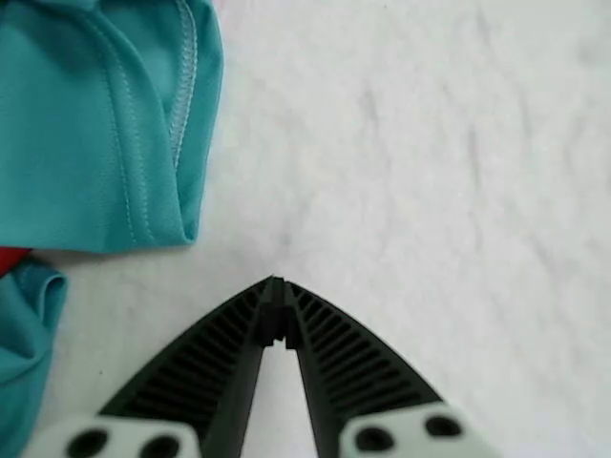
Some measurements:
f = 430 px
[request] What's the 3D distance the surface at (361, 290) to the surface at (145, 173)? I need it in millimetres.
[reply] 81 mm
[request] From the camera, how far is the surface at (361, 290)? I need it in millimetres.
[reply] 142 mm
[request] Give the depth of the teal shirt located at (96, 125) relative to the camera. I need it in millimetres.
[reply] 140 mm
